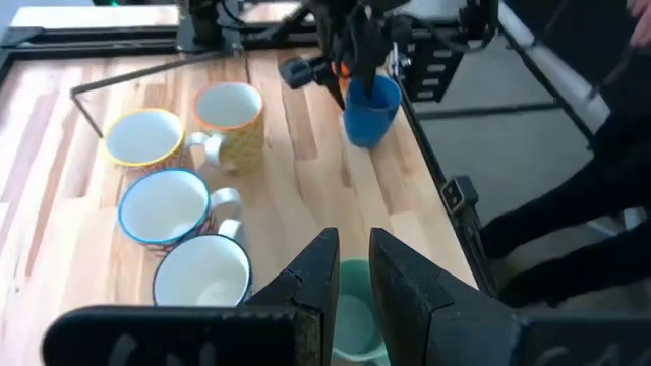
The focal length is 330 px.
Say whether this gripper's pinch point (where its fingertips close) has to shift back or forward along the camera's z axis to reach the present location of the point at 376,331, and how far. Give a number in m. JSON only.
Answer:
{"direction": "forward", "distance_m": 0.263}

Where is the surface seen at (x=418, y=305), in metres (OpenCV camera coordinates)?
(0.018, 0.024, 0.065)

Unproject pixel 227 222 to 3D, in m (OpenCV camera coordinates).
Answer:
(-0.100, 0.036, 0.331)

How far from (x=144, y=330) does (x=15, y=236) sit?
22.85 inches

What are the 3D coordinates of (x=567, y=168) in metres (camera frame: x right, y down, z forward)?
(1.310, -0.096, 1.786)

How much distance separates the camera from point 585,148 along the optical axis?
1.880 meters

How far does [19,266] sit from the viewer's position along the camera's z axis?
42.5 cm

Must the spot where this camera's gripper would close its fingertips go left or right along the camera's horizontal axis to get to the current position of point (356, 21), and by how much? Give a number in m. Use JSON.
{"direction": "right", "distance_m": 0.024}

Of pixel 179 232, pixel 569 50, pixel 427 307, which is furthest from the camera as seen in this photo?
pixel 569 50

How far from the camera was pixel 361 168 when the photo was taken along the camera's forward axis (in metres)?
0.556

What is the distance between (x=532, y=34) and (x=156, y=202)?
294.0cm

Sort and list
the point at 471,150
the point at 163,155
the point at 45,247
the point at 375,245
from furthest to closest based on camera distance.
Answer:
the point at 471,150 > the point at 45,247 > the point at 163,155 > the point at 375,245

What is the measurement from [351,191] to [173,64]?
44.8 cm

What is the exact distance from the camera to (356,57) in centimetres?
39.2

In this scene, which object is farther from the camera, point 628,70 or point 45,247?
point 628,70

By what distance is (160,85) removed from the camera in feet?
2.060

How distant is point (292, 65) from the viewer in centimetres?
42.3

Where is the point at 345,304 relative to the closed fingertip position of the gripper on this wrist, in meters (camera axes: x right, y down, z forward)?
(0.011, 0.118, 0.272)

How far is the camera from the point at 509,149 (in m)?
1.824

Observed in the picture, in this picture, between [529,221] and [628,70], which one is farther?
[628,70]

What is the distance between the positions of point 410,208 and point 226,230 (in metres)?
0.303

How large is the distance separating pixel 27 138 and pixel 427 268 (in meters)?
0.698

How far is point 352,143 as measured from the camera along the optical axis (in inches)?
22.89

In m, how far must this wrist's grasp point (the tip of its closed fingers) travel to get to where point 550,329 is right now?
0.075

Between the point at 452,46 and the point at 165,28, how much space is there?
65.3cm

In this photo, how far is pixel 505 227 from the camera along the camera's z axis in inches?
47.22

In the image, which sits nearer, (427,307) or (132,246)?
(427,307)
